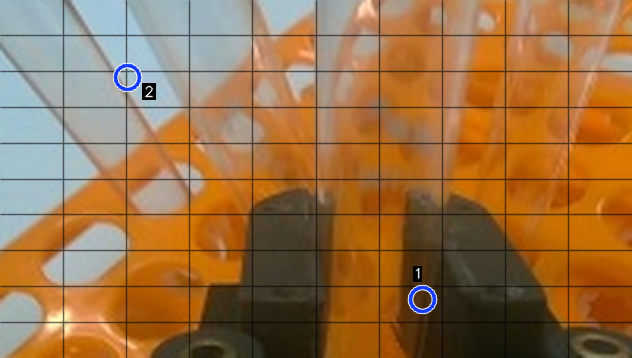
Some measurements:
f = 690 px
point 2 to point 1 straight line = 21.7 cm
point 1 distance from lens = 8.4 cm
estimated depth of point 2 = 27.5 cm
